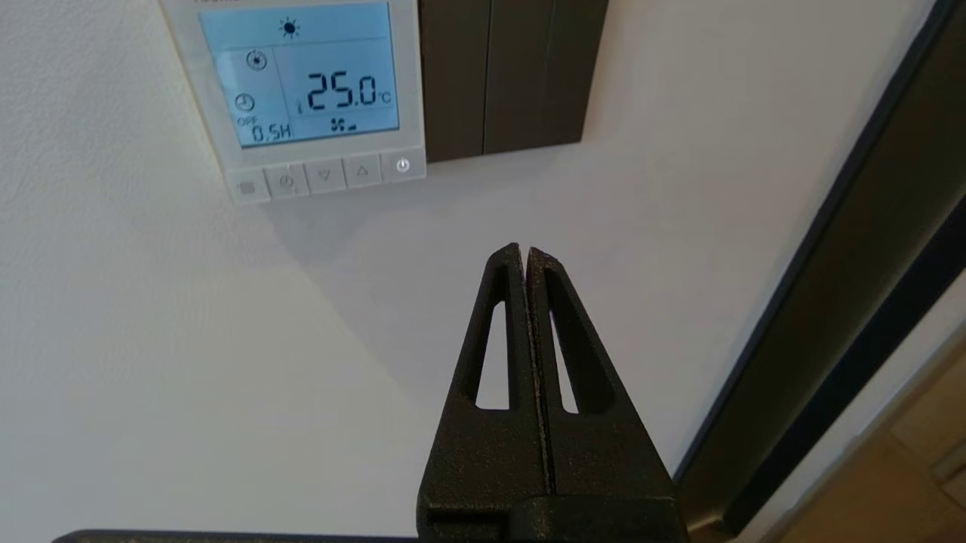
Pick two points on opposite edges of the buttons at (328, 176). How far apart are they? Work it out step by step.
Real size ≈ 1.5 cm
Edge pixels: (307, 179), (343, 174)
Apparent size = √((343 − 307)² + (179 − 174)²) = 36 px
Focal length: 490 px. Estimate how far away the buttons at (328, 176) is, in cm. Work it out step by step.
Depth = focal length × real size / apparent size = 490 × 1.5 / 36 = 20.4 cm
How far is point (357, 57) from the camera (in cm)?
17.6
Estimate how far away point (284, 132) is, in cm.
18.9
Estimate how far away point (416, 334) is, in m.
0.309
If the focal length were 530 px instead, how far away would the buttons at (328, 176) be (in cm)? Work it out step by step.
Depth = focal length × real size / apparent size = 530 × 1.5 / 36 = 22.1 cm
